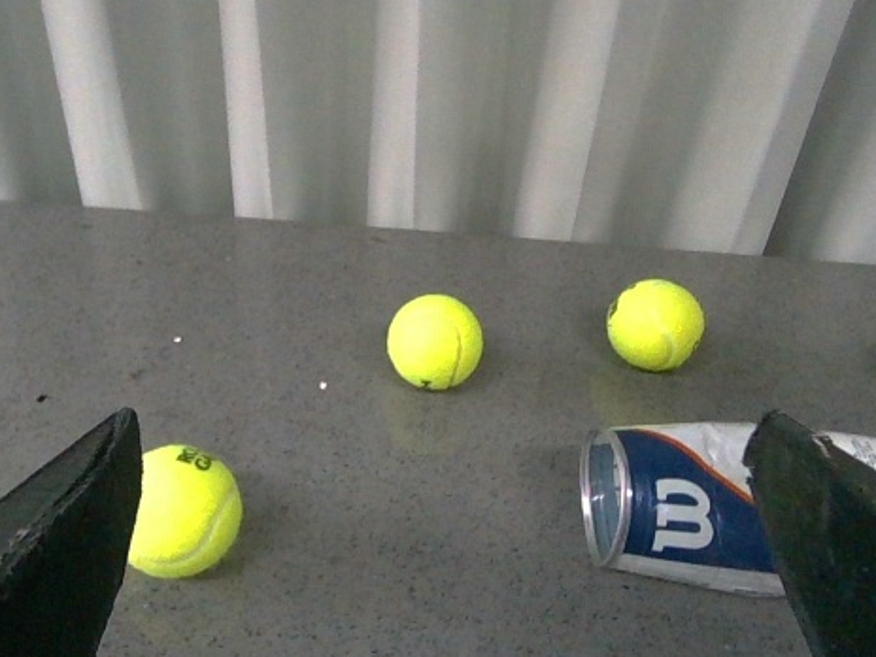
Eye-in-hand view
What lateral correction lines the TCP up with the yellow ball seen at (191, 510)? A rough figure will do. Left: 9cm.
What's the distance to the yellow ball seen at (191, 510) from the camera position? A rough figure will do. 36cm.
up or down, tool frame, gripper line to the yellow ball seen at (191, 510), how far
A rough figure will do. Down: 21cm.
